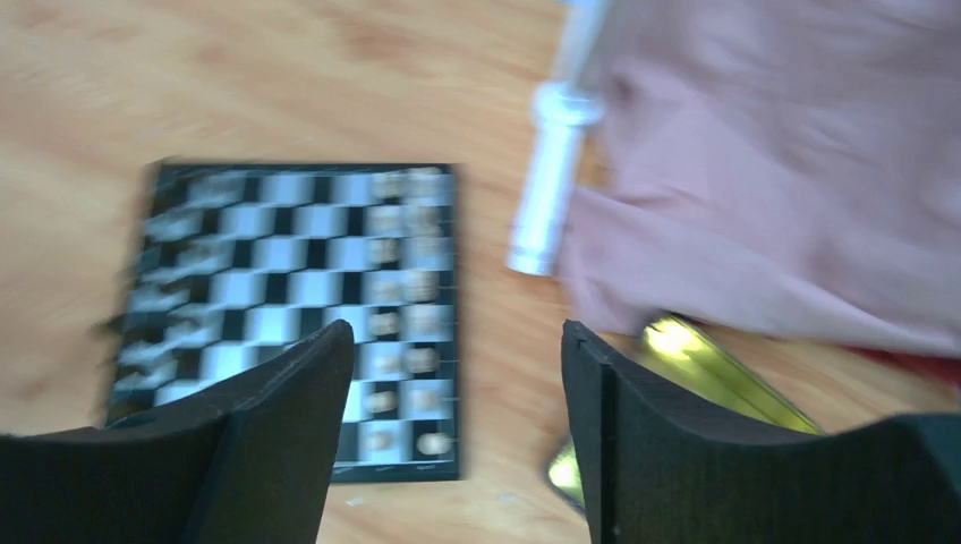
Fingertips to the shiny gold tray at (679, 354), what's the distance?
0.311 m.

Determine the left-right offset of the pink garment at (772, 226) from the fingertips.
Right: 0.236 m.

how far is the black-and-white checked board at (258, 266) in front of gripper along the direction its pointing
0.192 m.

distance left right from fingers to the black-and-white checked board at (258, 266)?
Left: 0.182 m.

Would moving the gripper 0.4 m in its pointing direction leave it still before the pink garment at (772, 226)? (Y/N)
N.

